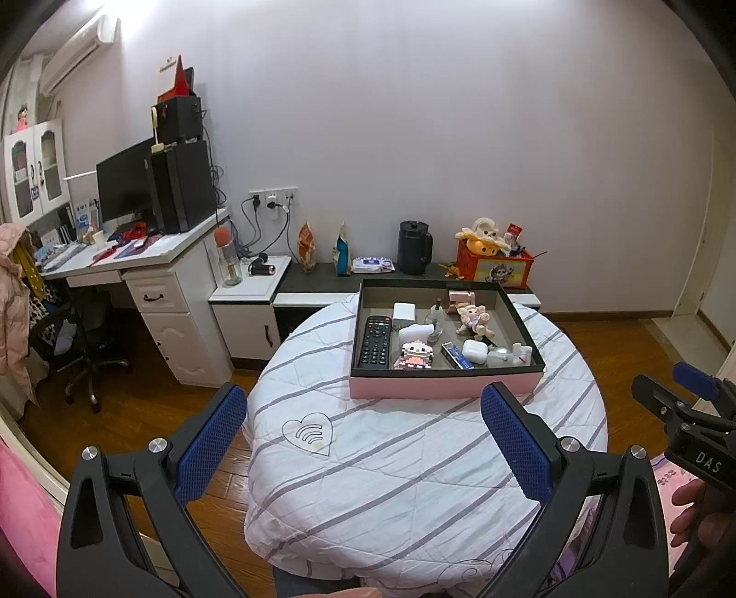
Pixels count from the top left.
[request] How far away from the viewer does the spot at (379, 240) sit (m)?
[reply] 1.354 m
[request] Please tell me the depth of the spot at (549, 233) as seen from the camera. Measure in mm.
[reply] 1280 mm
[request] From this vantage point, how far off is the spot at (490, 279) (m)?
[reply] 1.183 m
